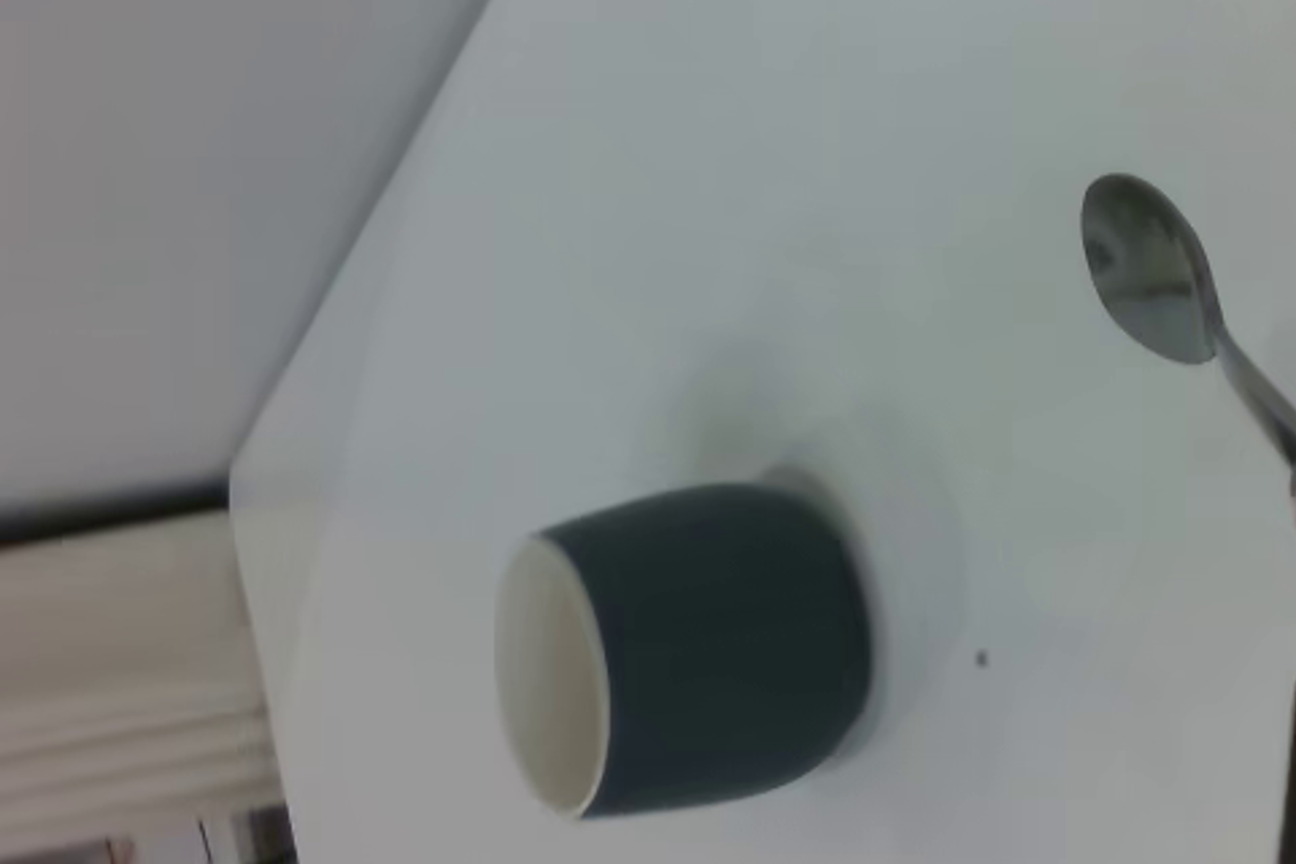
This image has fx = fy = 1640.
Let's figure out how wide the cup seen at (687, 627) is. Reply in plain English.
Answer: In reality, the cup seen at (687, 627) is 11.0 centimetres wide.
